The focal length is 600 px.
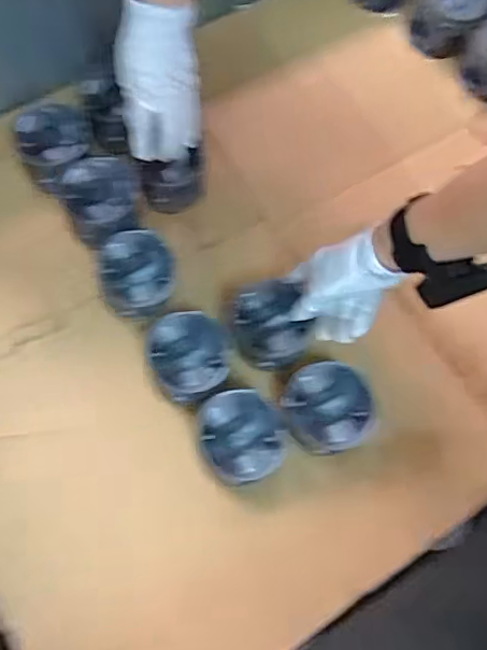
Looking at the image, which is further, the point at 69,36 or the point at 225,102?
the point at 225,102

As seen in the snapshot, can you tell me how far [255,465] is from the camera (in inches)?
24.22

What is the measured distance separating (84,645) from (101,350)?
29.4 centimetres

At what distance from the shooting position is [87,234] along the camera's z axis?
0.690 meters

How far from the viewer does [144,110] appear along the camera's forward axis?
628 millimetres

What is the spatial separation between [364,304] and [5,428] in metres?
0.413

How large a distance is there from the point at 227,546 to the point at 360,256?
1.078ft

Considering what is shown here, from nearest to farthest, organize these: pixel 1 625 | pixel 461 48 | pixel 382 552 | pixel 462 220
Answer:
pixel 462 220, pixel 1 625, pixel 382 552, pixel 461 48

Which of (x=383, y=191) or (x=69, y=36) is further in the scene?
(x=383, y=191)

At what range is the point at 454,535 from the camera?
2.234 ft

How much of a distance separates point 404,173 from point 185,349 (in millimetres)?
390

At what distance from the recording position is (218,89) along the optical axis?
0.790 meters

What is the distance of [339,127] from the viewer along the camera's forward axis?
2.720 feet

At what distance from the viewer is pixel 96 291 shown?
71.0 centimetres

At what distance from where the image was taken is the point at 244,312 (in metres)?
0.673

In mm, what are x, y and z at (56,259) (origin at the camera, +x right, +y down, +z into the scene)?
(-232, -81, 727)

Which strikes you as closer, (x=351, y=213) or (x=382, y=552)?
(x=382, y=552)

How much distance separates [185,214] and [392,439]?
35.6 cm

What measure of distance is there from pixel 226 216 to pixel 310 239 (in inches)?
4.36

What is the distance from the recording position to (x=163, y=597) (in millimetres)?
636

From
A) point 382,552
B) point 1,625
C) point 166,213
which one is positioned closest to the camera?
point 1,625

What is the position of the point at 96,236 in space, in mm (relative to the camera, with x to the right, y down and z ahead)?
(-172, -105, 689)

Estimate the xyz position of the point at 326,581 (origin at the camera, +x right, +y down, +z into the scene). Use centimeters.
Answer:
(8.2, 25.9, 65.6)
